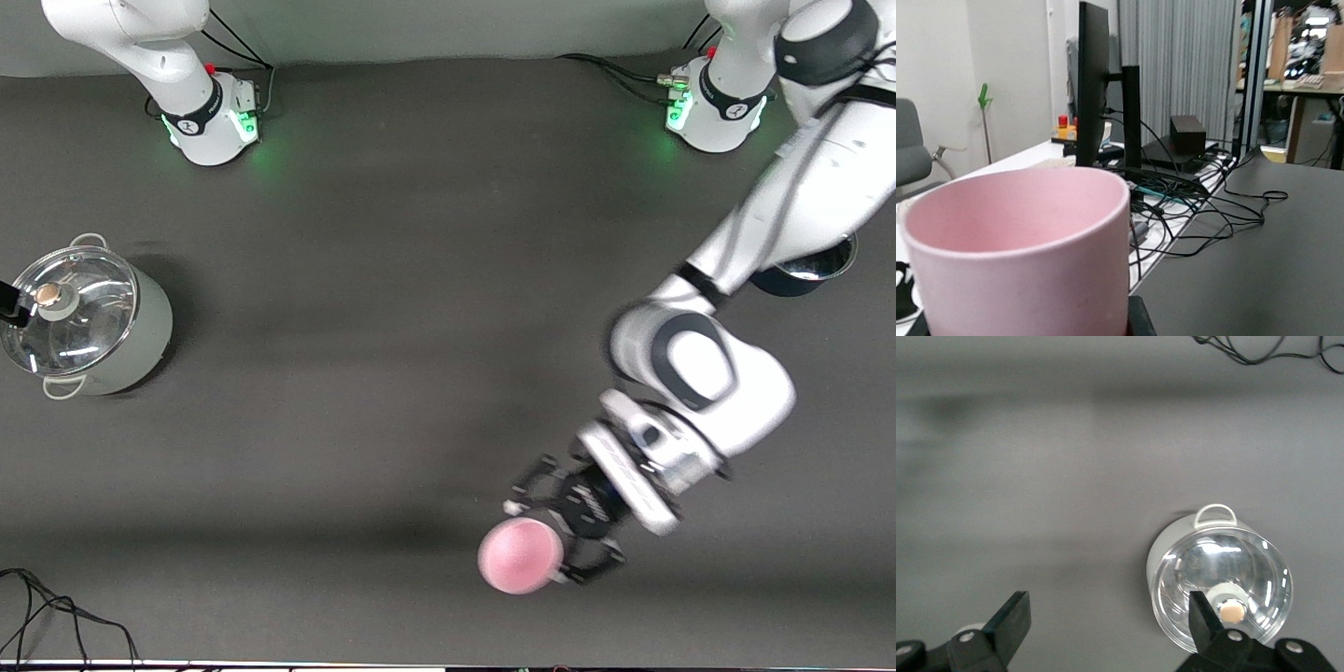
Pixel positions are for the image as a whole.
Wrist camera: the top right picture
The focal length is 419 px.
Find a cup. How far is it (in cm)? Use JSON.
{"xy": [1023, 290], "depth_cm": 9.7}
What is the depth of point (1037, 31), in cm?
230.3
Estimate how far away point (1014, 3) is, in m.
2.339
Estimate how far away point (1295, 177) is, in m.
1.135
